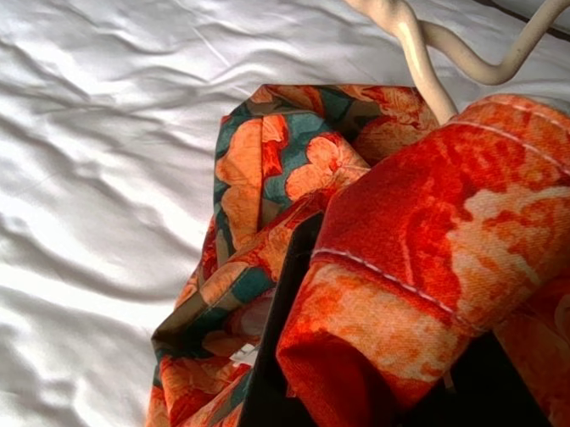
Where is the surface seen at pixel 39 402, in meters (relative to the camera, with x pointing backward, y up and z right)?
(-0.322, -0.111, -0.145)

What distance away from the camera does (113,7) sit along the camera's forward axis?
1.805 ft

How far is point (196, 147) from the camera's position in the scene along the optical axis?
16.97 inches

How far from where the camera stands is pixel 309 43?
494 mm

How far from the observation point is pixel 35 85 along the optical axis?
493 millimetres

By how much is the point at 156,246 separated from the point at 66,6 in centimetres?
30.8

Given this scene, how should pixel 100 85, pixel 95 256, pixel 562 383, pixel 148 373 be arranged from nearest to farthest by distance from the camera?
1. pixel 562 383
2. pixel 148 373
3. pixel 95 256
4. pixel 100 85

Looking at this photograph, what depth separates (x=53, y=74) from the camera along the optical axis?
499mm

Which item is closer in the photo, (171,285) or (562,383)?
(562,383)

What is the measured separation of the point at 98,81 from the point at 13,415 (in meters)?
0.29

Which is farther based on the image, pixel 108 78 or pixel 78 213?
pixel 108 78

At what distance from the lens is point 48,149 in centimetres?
44.2

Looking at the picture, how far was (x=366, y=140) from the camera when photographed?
406mm

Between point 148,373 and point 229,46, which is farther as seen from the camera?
point 229,46

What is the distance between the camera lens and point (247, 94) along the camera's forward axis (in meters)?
0.47

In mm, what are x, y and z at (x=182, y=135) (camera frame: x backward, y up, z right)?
(-442, 60, -80)

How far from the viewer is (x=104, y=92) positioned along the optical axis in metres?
0.48

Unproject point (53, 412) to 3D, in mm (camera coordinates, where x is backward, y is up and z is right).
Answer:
(-318, -116, -135)

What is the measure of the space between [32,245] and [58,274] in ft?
0.11

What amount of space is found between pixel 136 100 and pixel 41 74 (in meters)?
0.10

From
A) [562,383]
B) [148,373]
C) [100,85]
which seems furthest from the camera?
[100,85]

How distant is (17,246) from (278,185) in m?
0.19

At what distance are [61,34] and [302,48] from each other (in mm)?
226
